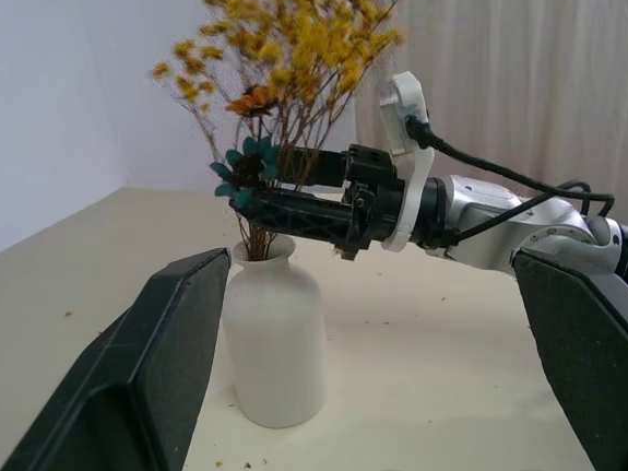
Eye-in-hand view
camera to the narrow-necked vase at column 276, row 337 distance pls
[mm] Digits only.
295
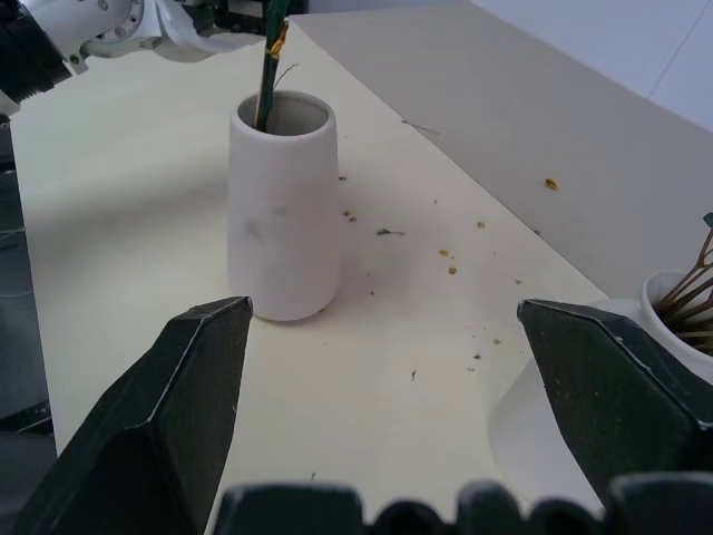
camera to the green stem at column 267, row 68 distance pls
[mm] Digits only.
218
